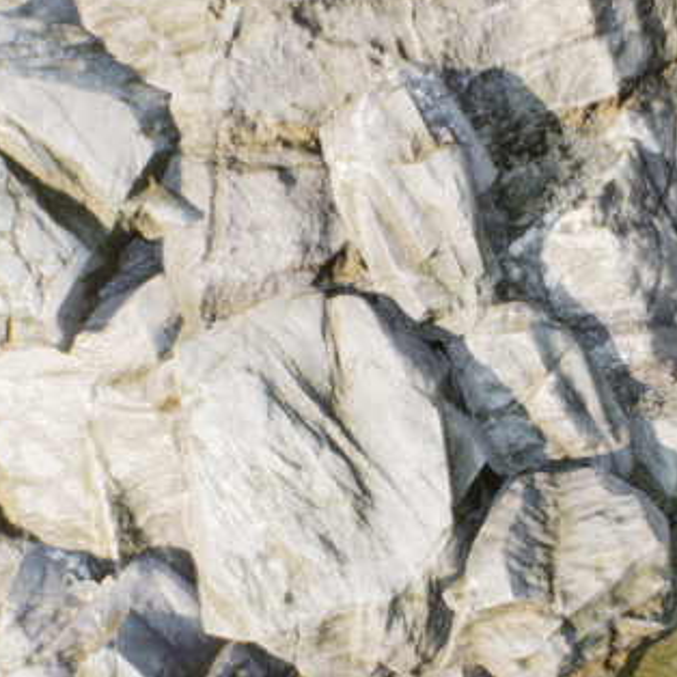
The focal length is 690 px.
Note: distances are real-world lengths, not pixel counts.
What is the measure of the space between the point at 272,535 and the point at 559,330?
6146mm

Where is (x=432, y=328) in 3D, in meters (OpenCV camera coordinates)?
(1.74, -0.09, 12.75)

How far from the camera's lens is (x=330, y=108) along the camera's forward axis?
13433 mm

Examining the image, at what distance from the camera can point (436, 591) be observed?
10.8 metres

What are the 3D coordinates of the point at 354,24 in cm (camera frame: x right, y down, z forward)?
(36, -537, 1359)

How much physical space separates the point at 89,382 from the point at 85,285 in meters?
1.74

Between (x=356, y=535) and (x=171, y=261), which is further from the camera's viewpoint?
(x=171, y=261)

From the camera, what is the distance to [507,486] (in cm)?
1147

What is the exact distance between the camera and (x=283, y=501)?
36.9 ft

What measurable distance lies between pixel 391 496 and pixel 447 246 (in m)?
4.34

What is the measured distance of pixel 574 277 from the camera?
501 inches

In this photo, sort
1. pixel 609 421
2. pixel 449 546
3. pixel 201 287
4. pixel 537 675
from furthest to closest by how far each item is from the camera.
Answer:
pixel 201 287
pixel 609 421
pixel 449 546
pixel 537 675

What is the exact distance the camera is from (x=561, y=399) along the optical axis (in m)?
11.8

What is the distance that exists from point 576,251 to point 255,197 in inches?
230

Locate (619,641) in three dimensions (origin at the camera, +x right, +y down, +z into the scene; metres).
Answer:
(4.34, 4.65, 9.67)

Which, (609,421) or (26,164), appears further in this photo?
(26,164)

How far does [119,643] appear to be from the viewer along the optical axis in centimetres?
1149

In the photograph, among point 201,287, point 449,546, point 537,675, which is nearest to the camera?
point 537,675

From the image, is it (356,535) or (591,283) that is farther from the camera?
(591,283)

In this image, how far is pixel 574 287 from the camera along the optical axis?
12.8m

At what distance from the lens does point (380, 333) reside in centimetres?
1211

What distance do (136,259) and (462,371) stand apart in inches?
253

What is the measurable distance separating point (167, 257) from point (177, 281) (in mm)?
489
